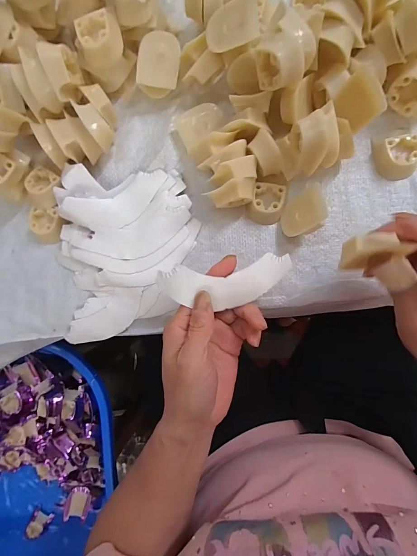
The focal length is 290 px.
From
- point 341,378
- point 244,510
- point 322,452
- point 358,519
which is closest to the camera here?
point 358,519

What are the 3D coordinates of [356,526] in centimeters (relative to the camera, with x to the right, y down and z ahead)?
(10.4, 17.5, 20.4)

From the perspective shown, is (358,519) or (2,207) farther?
(2,207)

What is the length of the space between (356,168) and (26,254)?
35.4 centimetres

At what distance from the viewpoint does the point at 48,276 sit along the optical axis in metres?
0.309

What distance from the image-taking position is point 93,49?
25.6 cm

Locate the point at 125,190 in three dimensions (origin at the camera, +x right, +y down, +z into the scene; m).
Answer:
(-0.085, -0.089, 0.295)

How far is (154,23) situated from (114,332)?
1.000ft

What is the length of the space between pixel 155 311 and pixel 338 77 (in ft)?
0.881

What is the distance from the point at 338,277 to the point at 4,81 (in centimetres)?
35.3

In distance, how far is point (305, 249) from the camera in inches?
11.28

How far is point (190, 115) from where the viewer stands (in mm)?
289

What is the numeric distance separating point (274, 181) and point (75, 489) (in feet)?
2.001

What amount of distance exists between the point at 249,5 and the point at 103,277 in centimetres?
26.7

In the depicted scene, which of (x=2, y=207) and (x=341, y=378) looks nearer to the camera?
(x=2, y=207)

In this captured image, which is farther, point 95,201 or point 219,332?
point 95,201

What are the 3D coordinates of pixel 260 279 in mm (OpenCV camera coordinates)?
(42, 1, 237)

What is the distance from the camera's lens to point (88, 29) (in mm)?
258

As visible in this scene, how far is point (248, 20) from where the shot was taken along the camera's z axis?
237mm

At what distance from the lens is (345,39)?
0.237m

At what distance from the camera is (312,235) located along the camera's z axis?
0.286 meters

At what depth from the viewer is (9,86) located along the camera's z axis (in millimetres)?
259

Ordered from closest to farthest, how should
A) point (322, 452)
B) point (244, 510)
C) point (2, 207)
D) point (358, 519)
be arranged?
point (358, 519) → point (244, 510) → point (322, 452) → point (2, 207)
